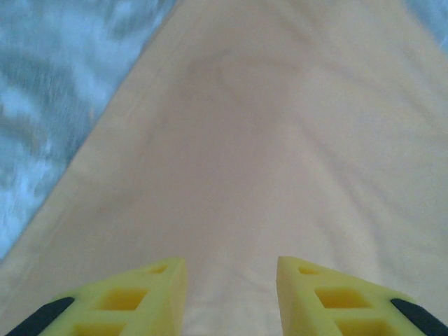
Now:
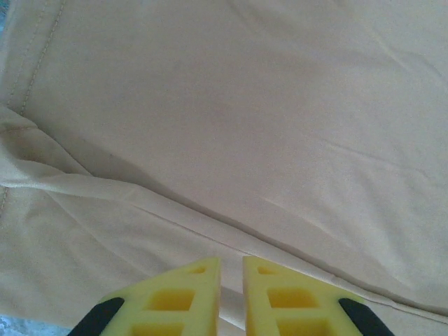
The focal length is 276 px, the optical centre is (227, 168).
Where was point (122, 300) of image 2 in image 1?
on the gripper
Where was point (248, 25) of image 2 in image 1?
[203, 156]
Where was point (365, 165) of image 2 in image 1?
[278, 254]
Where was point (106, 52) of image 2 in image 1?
[97, 168]
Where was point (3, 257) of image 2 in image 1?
out of view
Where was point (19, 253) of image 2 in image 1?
out of view
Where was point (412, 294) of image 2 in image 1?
out of view
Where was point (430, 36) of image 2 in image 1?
[318, 170]
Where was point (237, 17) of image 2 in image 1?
[196, 151]
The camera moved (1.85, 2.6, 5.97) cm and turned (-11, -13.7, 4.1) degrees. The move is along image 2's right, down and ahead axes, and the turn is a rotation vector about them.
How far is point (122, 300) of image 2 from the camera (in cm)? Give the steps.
Same point in image 1: it moves with the camera, so can't triangulate
Depth ~ 6.3 cm
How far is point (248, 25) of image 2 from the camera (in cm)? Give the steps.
Same point in image 1: (203, 156)
Lens distortion: small
With the camera's turn undone = (203, 156) rotated by (11, 13.7, -4.1) degrees = (267, 101)
Shift in y = 101 - 25 = 76 px
Pixels from centre = 101 - 168 = -67 px
Depth = (focal length * move down - pixels from centre * move ahead) / shift = (276 * 2.6 - (-67) * 5.97) / 76 = (717.6 - (-399.99)) / 76 = 1117.59 / 76 = 14.7 cm
